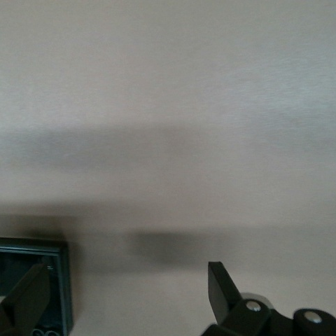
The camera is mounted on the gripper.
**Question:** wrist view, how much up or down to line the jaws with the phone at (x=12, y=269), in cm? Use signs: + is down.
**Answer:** +2.2

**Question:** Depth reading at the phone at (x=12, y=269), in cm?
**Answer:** 20.6

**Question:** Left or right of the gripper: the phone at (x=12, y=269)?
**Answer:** left

